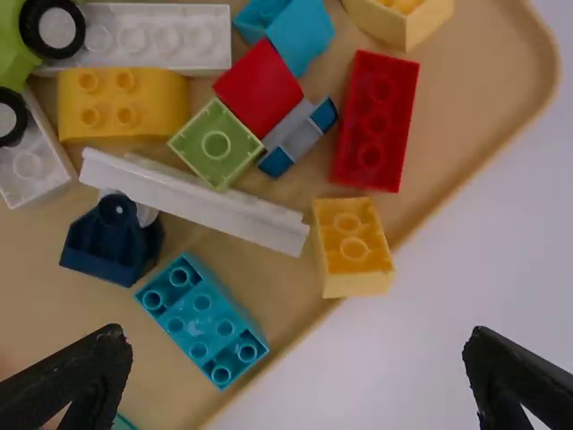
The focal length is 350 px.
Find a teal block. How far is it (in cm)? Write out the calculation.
Location: (201, 321)
Opposite edges: (161, 271), (248, 368)
Apparent size = sqrt((248 - 161)^2 + (368 - 271)^2) = 130 px
True size ≈ 6.4 cm
Distance from the camera = focal length * true size / apparent size = 350 * 6.4 / 130 = 17.2 cm
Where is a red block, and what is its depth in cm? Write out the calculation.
Location: (376, 121)
Opposite edges: (363, 189), (386, 55)
Apparent size = sqrt((386 - 363)^2 + (189 - 55)^2) = 136 px
True size ≈ 6.6 cm
Distance from the camera = focal length * true size / apparent size = 350 * 6.6 / 136 = 17.0 cm
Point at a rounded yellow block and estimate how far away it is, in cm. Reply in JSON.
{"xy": [123, 101], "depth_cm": 16.1}
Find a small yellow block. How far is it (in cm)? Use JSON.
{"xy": [353, 249], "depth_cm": 16.4}
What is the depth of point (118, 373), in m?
0.089
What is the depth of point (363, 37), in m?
0.188
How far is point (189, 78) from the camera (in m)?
0.179
